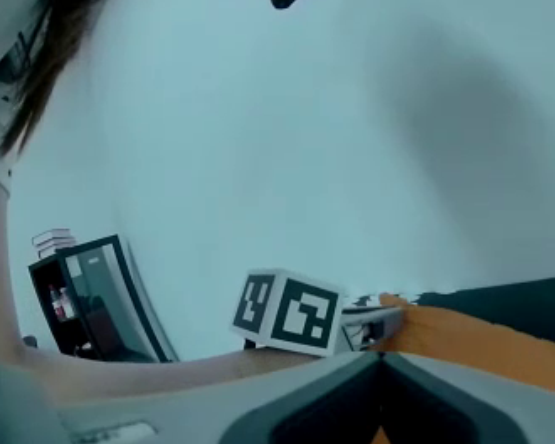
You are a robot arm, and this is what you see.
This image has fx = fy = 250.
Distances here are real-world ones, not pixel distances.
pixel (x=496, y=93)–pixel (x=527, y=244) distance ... 256 millimetres.
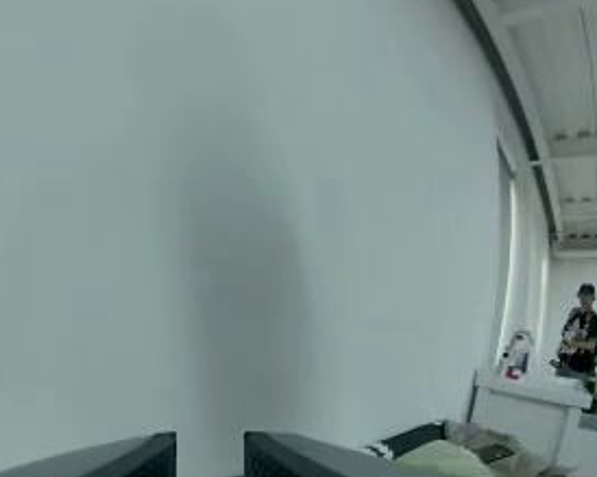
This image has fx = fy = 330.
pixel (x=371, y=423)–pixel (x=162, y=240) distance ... 651 millimetres.
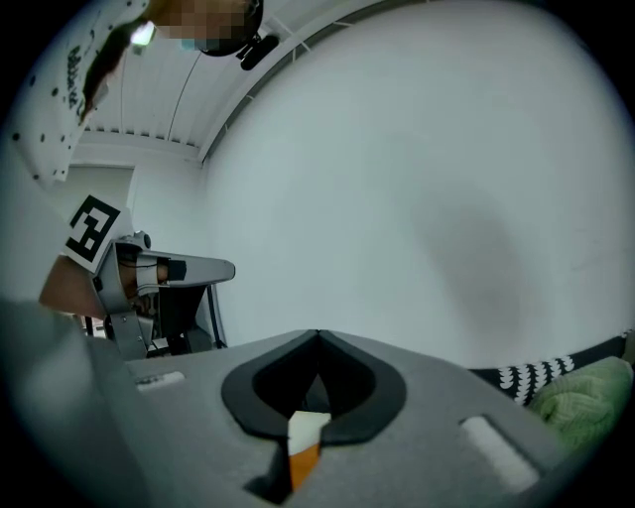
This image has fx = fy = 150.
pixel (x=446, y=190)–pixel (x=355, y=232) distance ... 309 millimetres.
